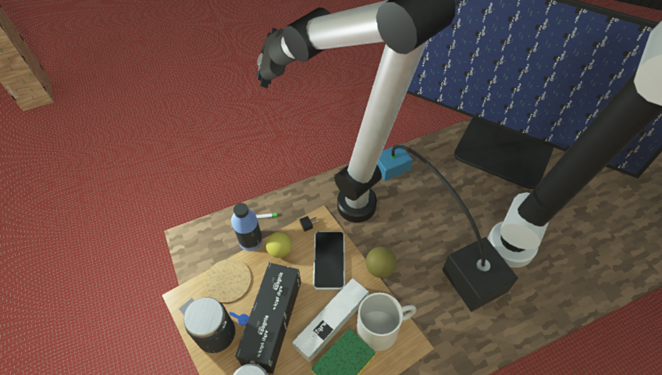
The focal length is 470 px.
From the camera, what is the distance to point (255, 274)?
1036mm

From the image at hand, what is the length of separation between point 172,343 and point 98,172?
0.838 meters

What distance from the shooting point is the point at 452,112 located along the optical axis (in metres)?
2.119

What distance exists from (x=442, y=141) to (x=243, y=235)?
582 mm

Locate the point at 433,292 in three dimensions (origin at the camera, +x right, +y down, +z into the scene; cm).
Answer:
(22.0, 22.5, 100.8)

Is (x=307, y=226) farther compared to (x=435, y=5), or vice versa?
(x=307, y=226)

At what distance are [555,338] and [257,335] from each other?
23.40 inches

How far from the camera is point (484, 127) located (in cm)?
125.7

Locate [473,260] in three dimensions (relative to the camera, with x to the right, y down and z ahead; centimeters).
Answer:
(29.2, 14.9, 96.4)

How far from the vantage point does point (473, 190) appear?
115.5 centimetres

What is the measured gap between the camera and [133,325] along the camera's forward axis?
1.592 metres

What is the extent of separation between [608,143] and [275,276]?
636 millimetres

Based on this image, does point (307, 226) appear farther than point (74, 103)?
No

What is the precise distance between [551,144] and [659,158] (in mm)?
325

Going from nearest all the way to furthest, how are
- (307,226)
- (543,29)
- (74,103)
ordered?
(543,29) → (307,226) → (74,103)

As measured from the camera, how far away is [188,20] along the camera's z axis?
253.9cm

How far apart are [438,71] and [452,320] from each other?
575 millimetres

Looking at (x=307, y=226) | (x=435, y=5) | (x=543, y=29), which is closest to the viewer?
(x=435, y=5)

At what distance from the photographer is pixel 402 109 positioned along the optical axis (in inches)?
84.09

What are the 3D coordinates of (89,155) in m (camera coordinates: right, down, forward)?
(-1.035, -0.135, 2.017)

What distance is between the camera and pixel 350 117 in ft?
6.937

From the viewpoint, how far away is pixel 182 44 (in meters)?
2.425

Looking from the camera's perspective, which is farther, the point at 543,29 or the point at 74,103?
the point at 74,103
